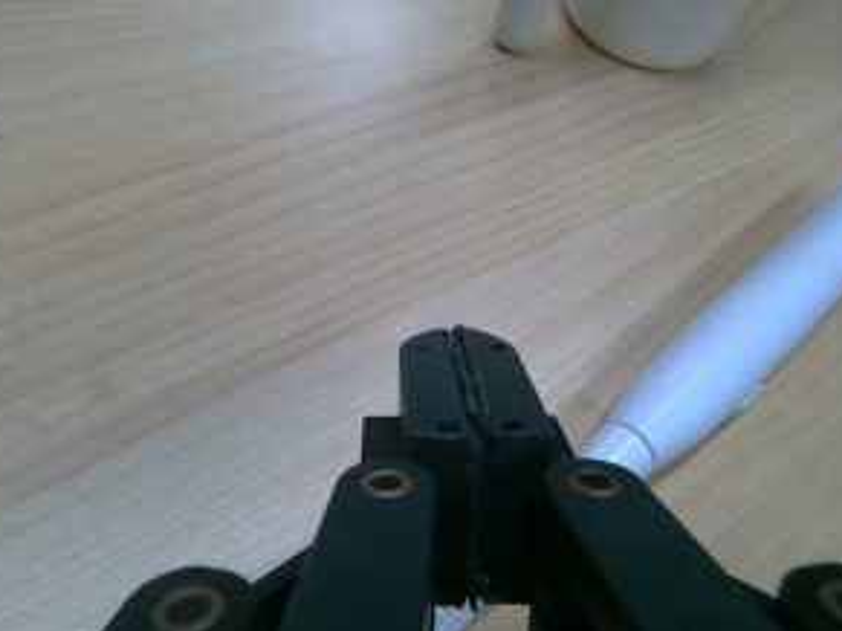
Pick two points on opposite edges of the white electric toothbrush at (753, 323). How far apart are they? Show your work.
True span ≈ 2.3 cm
Edge pixels: (725, 295), (786, 357)
Span in pixels = √((786 - 725)² + (357 - 295)²) = 87 px
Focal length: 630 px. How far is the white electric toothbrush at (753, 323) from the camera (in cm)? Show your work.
Distance from the camera = focal length · true span / span in pixels = 630 · 2.3 / 87 = 16.7 cm
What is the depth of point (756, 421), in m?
0.179
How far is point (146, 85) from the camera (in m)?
0.204
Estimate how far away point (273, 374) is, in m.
0.162
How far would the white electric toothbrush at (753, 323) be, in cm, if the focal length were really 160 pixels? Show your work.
Distance from the camera = focal length · true span / span in pixels = 160 · 2.3 / 87 = 4.2 cm
